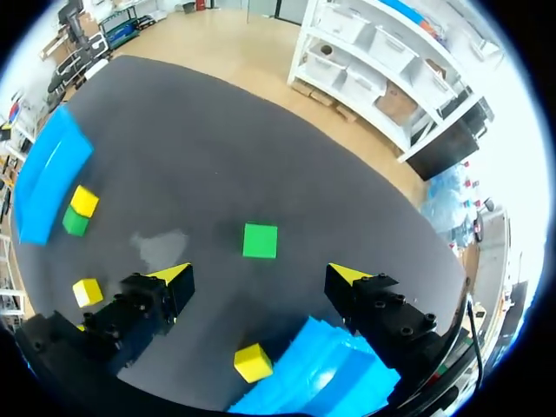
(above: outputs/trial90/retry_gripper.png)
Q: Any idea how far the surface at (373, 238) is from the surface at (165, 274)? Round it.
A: As the crow flies, the surface at (373, 238) to the surface at (165, 274) is 22 cm.
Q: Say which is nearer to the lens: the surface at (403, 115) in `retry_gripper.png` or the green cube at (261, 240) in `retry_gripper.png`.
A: The surface at (403, 115) in `retry_gripper.png` and the green cube at (261, 240) in `retry_gripper.png` differ in depth, and the closer of them is the green cube at (261, 240) in `retry_gripper.png`.
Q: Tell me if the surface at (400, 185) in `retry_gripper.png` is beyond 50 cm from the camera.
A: Yes.
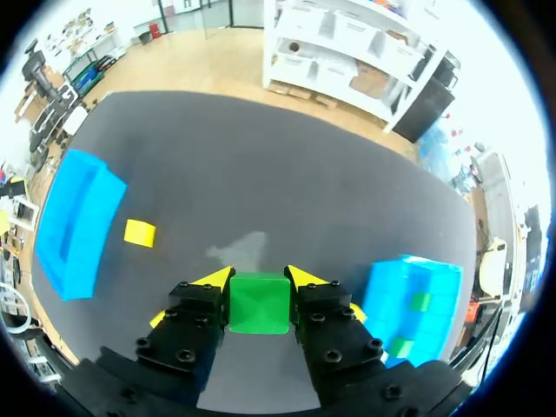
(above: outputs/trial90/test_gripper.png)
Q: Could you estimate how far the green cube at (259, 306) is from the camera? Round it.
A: Along the camera's viewing axis, the green cube at (259, 306) is 9 cm out.
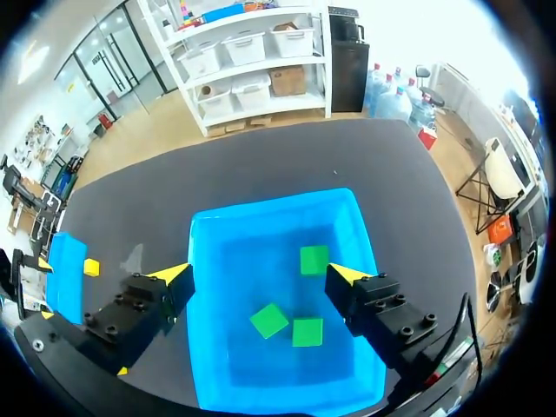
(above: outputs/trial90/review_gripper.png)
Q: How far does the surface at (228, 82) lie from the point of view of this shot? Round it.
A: Seen from the camera, the surface at (228, 82) lies at a depth of 123 cm.
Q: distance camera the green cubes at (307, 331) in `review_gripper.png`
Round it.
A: The estimated depth of the green cubes at (307, 331) in `review_gripper.png` from the camera is 14 cm.
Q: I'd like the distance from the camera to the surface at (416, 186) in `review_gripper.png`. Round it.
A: The depth of the surface at (416, 186) in `review_gripper.png` is 22 cm.
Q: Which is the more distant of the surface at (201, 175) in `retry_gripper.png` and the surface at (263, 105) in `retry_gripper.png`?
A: When the surface at (201, 175) in `retry_gripper.png` and the surface at (263, 105) in `retry_gripper.png` are compared by camera distance, the farther is the surface at (263, 105) in `retry_gripper.png`.
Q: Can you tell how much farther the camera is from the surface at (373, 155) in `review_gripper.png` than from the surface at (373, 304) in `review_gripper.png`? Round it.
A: The depth gap between the surface at (373, 304) in `review_gripper.png` and the farther surface at (373, 155) in `review_gripper.png` is 20 cm.
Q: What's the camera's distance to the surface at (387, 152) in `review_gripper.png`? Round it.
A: The scene depth at the surface at (387, 152) in `review_gripper.png` is 26 cm.
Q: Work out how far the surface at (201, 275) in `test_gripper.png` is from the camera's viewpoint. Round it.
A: The depth of the surface at (201, 275) in `test_gripper.png` is 21 cm.
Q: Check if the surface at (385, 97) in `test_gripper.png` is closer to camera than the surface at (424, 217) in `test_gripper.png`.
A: No.
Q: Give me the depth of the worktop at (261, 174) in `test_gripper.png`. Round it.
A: Relative to the camera, the worktop at (261, 174) in `test_gripper.png` sits at a depth of 25 cm.
